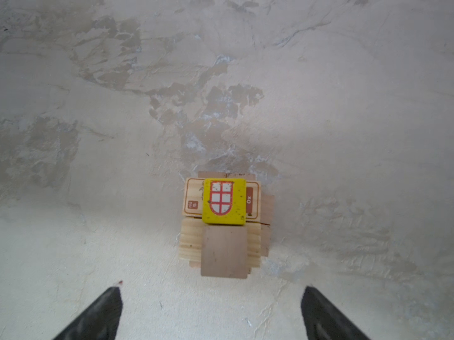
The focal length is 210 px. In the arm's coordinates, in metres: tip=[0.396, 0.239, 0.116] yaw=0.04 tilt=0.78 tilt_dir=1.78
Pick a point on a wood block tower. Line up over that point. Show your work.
Wood block tower: at (223, 225)
Spot straight below the gripper: (228, 277)
Gap right in the picture ≈ 0.003 m
Gap up in the picture ≈ 0.037 m
Picture right, in the arm's axes = (cos(yaw), sin(yaw)) = (cos(0.04), sin(0.04)) = (0.999, 0.040)
Picture up, in the arm's axes = (-sin(yaw), cos(yaw)) = (-0.040, 0.999)
Move = gap right × picture right + gap up × picture up = 0.003 × (0.999, 0.040) + 0.037 × (-0.040, 0.999) = (0.002, 0.037) m
Target = tip + move = (0.396, 0.239) + (0.002, 0.037) = (0.398, 0.276) m
Distance to move = √(0.002² + 0.037²) = 0.037 m
Lined up before the move (within 0.02 m)? 0.037 ≥ 0.02, so no
